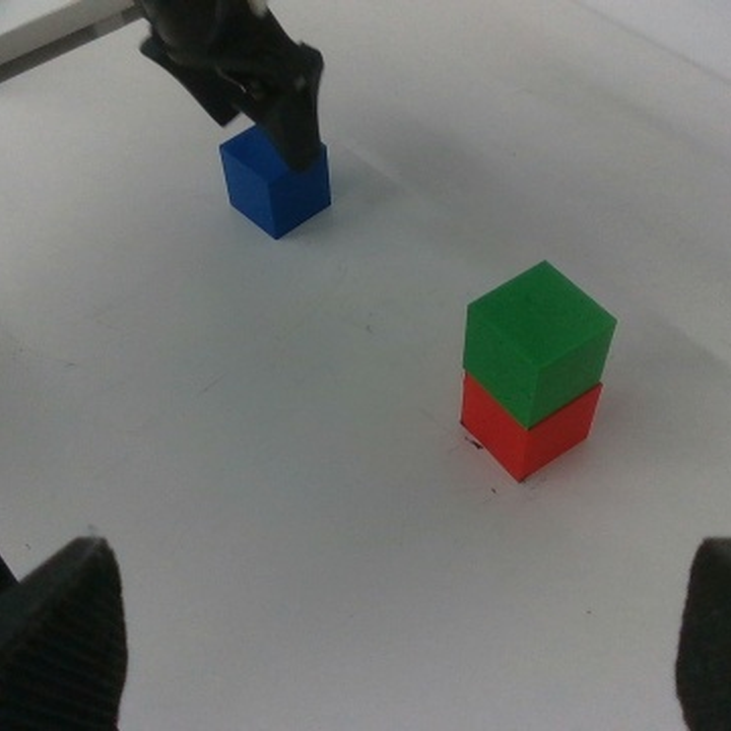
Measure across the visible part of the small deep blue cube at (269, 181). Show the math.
Physical size ≈ 6.9 cm
Opposite edges: (227, 189), (327, 171)
Size in the image = √((327 − 227)² + (189 − 171)²) = 102 px
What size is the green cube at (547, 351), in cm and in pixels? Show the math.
Physical size ≈ 6.9 cm
Opposite edges: (488, 294), (586, 389)
Size in the image = √((586 − 488)² + (389 − 294)²) = 136 px
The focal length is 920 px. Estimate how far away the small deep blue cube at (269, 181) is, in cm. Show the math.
Depth = focal length × physical size / size in the image = 920 × 6.9 / 102 = 62.2 cm
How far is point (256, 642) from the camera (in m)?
0.45
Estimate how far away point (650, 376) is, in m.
0.53
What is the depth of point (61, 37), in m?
0.78
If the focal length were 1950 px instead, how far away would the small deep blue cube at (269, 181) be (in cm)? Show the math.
Depth = focal length × physical size / size in the image = 1950 × 6.9 / 102 = 131.9 cm
